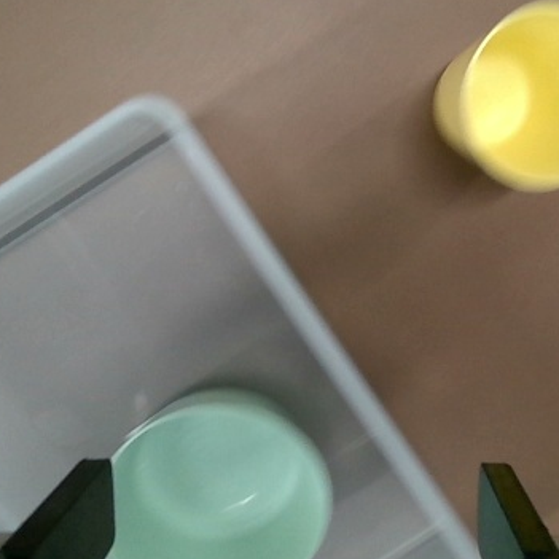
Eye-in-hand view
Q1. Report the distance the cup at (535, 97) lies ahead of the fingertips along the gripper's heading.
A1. Estimated 18.3cm.

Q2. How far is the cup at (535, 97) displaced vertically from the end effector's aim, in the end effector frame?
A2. Moving 12.4cm up aligns it.

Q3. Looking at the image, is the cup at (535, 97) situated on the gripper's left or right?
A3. Right, as far as I can tell.

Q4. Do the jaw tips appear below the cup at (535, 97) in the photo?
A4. Yes.

